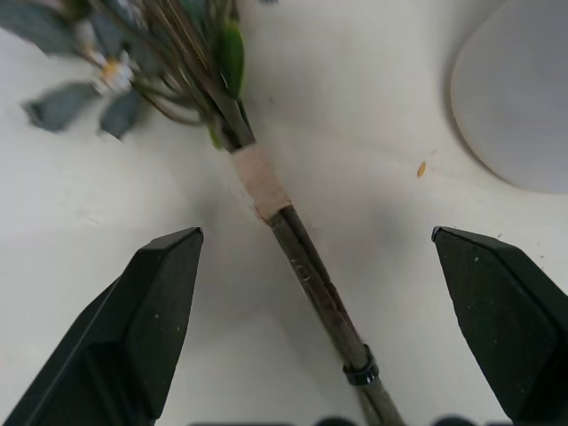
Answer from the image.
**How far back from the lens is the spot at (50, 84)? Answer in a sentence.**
The spot at (50, 84) lies at roughly 13.7 centimetres from the camera.

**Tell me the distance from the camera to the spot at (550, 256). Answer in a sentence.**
Relative to the camera, the spot at (550, 256) sits at a depth of 15.2 centimetres.

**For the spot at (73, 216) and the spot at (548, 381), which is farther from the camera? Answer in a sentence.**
In terms of distance to the camera, between the spot at (73, 216) and the spot at (548, 381) the larger belongs to the spot at (73, 216).

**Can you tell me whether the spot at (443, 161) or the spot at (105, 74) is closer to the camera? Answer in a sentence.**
Of the two, the spot at (443, 161) and the spot at (105, 74), the one nearest the camera is the spot at (105, 74).

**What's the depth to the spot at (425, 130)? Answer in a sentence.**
The spot at (425, 130) appears at a camera distance of 16.0 centimetres.

